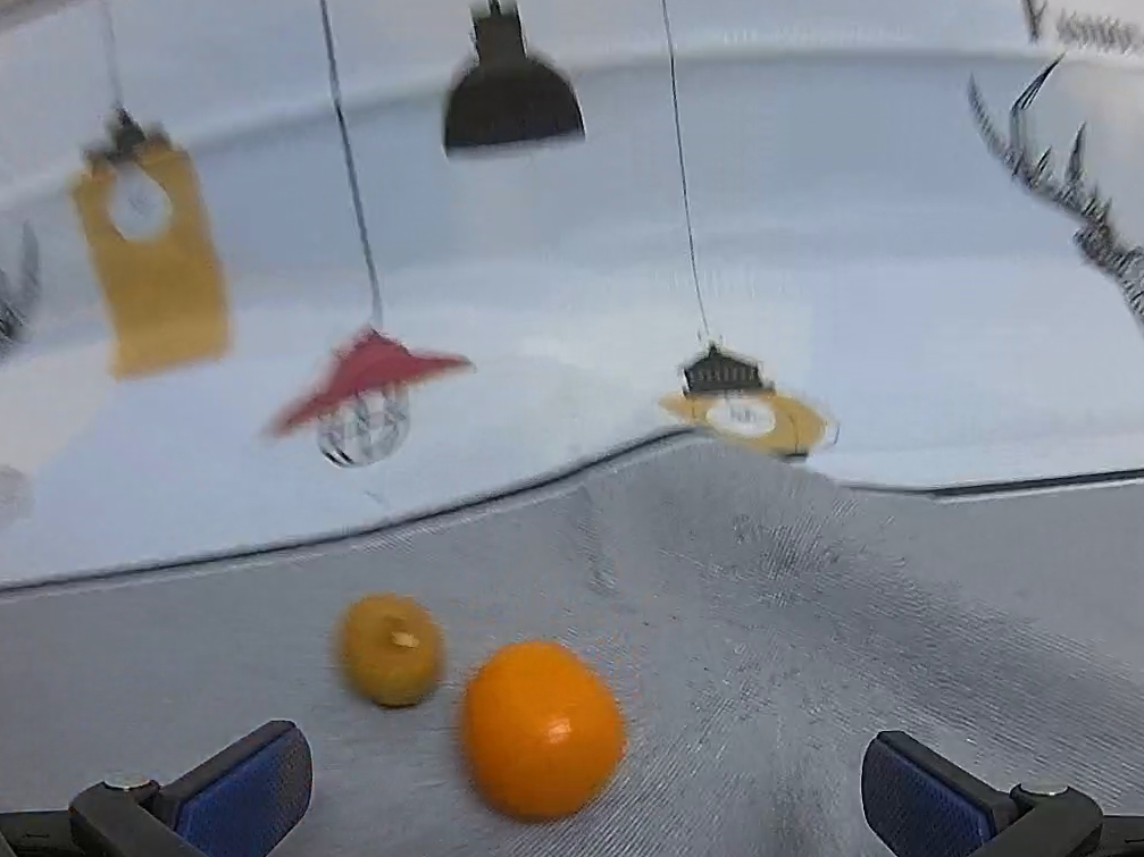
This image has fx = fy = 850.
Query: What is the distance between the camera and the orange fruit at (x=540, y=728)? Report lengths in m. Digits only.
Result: 0.166
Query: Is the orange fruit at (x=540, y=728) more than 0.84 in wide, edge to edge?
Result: yep
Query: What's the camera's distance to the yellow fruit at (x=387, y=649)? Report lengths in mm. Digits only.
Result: 194
